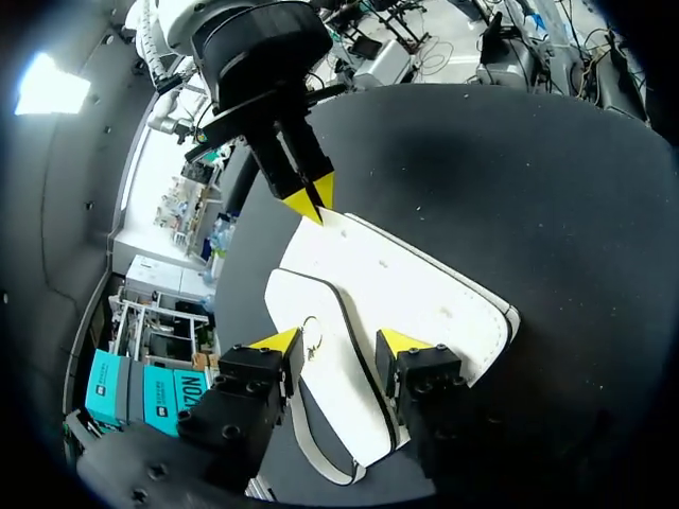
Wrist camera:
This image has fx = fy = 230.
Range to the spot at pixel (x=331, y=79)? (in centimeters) About 163.3 cm.
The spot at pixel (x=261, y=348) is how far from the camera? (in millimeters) About 91 mm.
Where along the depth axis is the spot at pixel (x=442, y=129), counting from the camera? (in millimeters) About 169 mm.
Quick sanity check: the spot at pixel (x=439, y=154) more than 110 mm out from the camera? Yes.
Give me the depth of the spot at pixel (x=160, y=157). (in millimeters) About 3267 mm.
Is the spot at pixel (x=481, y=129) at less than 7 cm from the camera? No.
